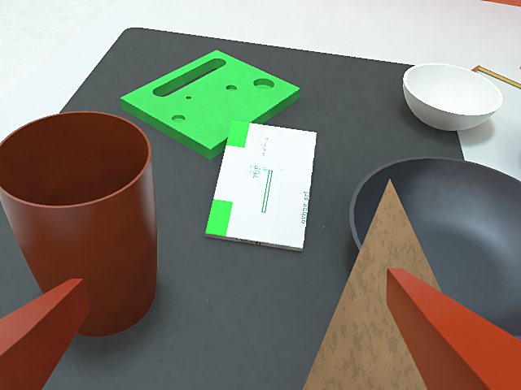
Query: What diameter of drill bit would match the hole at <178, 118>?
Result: Approx. 13 mm.
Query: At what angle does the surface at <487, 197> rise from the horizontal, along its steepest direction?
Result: Approx. 48°.
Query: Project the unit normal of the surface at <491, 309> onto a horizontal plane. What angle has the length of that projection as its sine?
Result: Approx. 3°.
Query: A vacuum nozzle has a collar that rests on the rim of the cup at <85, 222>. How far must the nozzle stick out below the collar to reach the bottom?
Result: Approx. 110 mm.
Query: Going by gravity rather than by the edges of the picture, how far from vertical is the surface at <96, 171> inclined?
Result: Approx. 1°.
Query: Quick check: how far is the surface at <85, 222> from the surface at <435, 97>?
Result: Approx. 423 mm.
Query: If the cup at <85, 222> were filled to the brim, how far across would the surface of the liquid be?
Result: Approx. 74 mm.
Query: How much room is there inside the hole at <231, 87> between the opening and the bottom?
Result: Approx. 5 mm.
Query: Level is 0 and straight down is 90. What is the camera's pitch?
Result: Approx. 43°.
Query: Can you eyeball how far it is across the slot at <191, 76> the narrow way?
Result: Approx. 18 mm.
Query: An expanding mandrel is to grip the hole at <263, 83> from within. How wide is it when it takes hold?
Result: Approx. 22 mm.
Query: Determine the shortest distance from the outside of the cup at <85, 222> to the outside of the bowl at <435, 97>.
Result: Approx. 291 mm.
